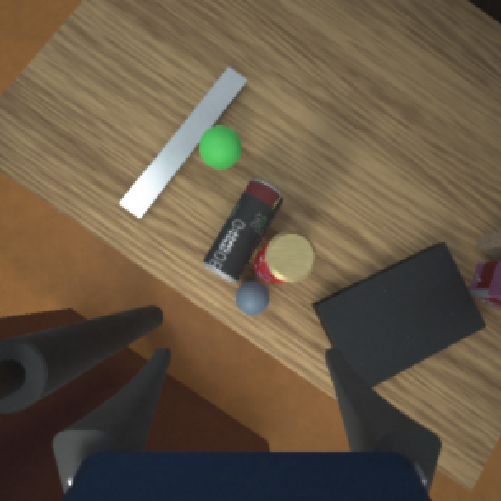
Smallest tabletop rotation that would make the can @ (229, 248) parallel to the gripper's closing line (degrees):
61°
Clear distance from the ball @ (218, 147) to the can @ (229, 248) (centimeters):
3 cm
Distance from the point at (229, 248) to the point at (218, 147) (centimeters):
13 cm
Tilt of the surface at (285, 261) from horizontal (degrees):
0°
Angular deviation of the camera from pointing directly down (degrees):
8°
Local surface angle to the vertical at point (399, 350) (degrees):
90°
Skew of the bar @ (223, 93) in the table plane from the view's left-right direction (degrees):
55°
